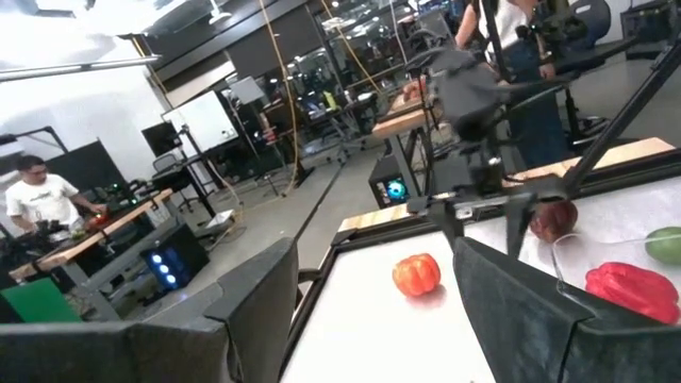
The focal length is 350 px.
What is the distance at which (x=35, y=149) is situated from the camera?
3263 millimetres

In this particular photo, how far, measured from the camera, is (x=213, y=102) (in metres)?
4.365

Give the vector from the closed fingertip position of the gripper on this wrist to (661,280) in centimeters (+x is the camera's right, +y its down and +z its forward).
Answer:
(33.8, 7.5, 26.5)

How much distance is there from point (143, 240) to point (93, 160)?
112.3 centimetres

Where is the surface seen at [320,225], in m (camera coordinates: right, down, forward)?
(-0.214, 0.278, 3.198)

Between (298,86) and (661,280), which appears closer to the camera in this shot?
(661,280)

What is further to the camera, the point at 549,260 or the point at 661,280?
the point at 549,260

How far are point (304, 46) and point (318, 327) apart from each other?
14.987 feet

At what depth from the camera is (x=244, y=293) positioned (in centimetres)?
6.9

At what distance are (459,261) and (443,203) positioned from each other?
13.67 inches

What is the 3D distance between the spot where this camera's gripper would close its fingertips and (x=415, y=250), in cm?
64.6

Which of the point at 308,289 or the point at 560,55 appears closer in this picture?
the point at 308,289

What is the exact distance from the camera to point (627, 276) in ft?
1.245

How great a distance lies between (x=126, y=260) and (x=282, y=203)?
176.8 cm

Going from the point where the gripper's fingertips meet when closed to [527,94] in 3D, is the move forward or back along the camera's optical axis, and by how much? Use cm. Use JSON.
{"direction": "forward", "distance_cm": 26.0}

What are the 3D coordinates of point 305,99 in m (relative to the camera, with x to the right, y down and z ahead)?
(-0.505, -1.267, 4.570)

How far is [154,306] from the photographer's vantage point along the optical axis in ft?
9.928

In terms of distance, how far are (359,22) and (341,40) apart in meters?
0.309

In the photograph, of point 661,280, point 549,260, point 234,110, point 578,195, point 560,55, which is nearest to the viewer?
point 661,280

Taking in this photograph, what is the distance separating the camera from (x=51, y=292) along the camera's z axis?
265.5 centimetres

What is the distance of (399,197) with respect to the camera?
8.052 ft

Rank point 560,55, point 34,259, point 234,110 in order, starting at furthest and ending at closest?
1. point 234,110
2. point 34,259
3. point 560,55

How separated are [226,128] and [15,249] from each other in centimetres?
241.4

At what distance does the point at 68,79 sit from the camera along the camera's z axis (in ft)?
12.966

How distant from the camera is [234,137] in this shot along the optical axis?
452.2 centimetres

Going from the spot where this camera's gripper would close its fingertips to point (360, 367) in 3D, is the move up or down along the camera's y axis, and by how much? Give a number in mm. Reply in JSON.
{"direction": "down", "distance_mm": 238}

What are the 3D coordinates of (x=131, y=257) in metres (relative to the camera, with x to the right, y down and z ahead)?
(-1.886, 0.559, 3.033)
